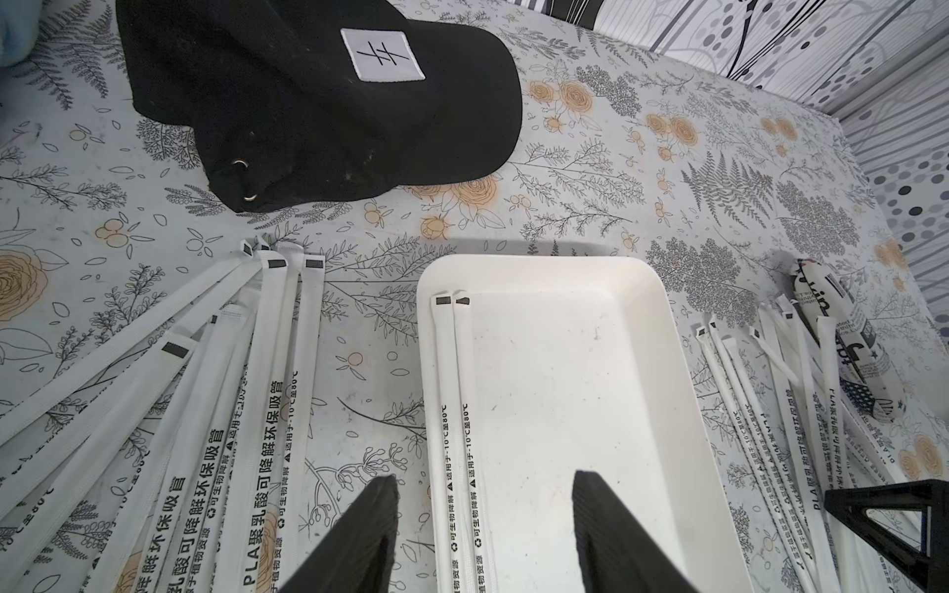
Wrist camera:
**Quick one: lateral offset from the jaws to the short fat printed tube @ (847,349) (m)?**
Right 0.354 m

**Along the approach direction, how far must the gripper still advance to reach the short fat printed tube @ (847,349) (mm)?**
202 mm

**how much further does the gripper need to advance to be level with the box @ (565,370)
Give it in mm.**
132 mm

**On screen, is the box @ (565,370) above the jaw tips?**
Yes

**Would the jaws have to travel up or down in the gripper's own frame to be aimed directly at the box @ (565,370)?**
Down

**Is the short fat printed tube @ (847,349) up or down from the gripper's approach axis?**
Down

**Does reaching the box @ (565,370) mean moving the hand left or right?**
Right

